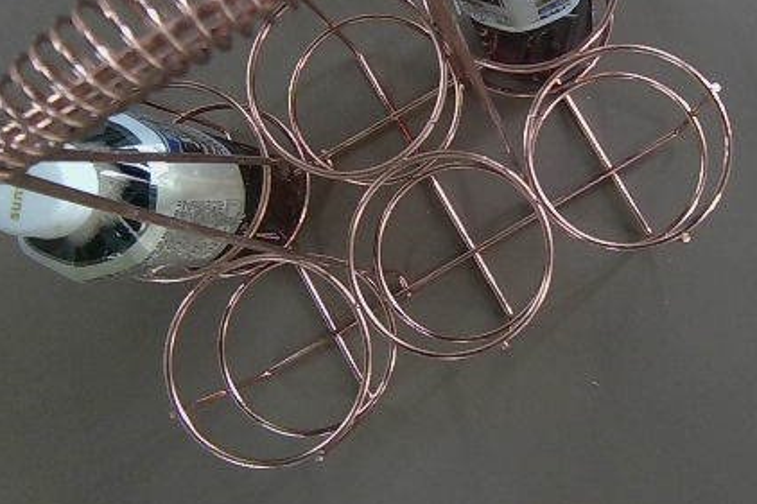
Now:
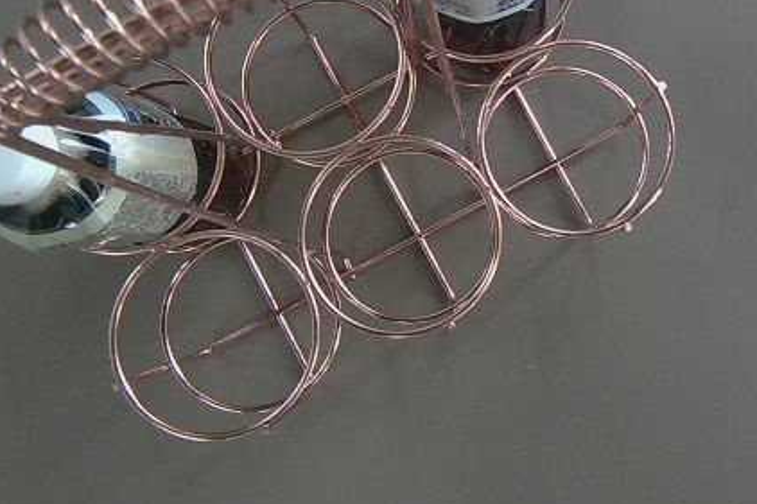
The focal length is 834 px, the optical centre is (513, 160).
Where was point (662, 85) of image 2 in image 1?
[716, 87]
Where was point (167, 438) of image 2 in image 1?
[226, 465]
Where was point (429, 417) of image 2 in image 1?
[490, 437]
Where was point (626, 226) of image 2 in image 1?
[684, 237]
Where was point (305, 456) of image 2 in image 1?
[367, 478]
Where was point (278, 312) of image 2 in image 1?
[336, 333]
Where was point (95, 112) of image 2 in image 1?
[136, 142]
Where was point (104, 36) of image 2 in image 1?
[99, 71]
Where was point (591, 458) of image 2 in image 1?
[659, 477]
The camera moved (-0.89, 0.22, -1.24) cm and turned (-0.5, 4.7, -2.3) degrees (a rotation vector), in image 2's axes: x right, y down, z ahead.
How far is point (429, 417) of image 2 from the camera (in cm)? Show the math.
In image 1: (490, 437)
Lens distortion: small
With the camera's turn undone = (490, 437) rotated by (0.5, -4.7, 2.3) degrees = (410, 428)
Parallax in x = 410 - 429 = -19 px
Pixels from centre = 410 - 513 = -103 px
Depth = (focal length * move right - pixels from centre * move ahead) / parallax = (834 * (-0.89) - (-103) * (-1.24)) / (-19) = (-742.26 - 127.72) / (-19) = -869.98 / (-19) = 45.8 cm
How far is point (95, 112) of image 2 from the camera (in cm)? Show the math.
In image 1: (136, 142)
Lens distortion: small
With the camera's turn undone = (136, 142) rotated by (0.5, -4.7, 2.3) degrees = (51, 117)
Parallax in x = 51 - 95 = -44 px
Pixels from centre = 51 - 513 = -462 px
Depth = (focal length * move right - pixels from centre * move ahead) / parallax = (834 * (-0.89) - (-462) * (-1.24)) / (-44) = (-742.26 - 572.88) / (-44) = -1315.14 / (-44) = 29.9 cm
